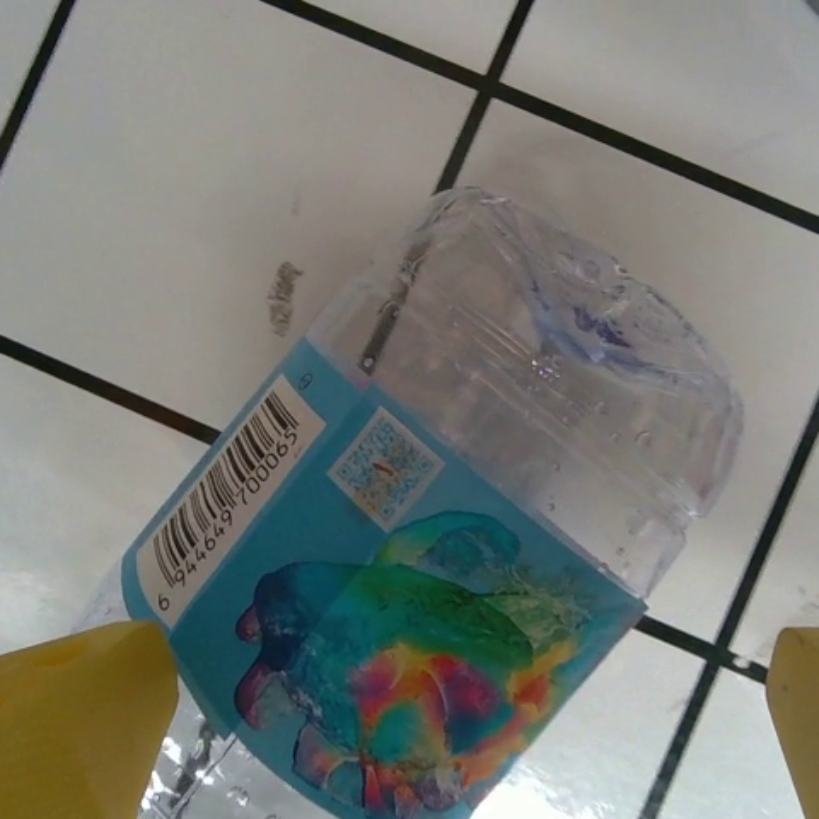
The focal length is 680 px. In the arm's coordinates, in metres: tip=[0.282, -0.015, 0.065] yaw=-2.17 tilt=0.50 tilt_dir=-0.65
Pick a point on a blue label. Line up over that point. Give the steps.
Blue label: pixel (415, 633)
Where the gripper would land: (462, 573)
Offset right in the image ~ -0.009 m
Offset up in the image ~ 0.004 m
Image right, in the arm's axes = (cos(yaw), sin(yaw)) = (cos(-2.17), sin(-2.17)) = (-0.564, -0.826)
Image up, in the arm's axes = (-sin(yaw), cos(yaw)) = (0.826, -0.564)
Move = offset right * image right + offset up * image up = -0.009 * (-0.564, -0.826) + 0.004 * (0.826, -0.564) = (0.008, 0.005) m
New position = tip + move = (0.282, -0.015) + (0.008, 0.005) = (0.290, -0.010) m
Length of the move = sqrt(0.008**2 + 0.005**2) = 0.009 m
Already lined up (within 0.02 m)? 0.009 < 0.02, so yes
